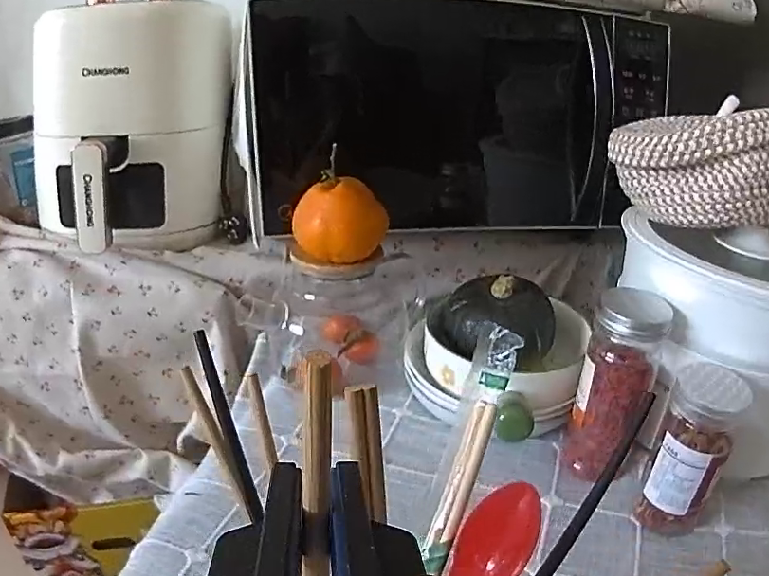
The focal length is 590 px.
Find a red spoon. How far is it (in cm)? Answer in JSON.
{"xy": [491, 551], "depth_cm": 16.9}
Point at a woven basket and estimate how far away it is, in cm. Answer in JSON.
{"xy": [691, 171], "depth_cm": 36.7}
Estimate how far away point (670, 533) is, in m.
0.359
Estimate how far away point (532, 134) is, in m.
0.552
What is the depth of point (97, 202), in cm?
54.7
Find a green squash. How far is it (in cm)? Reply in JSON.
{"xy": [512, 303], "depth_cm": 47.1}
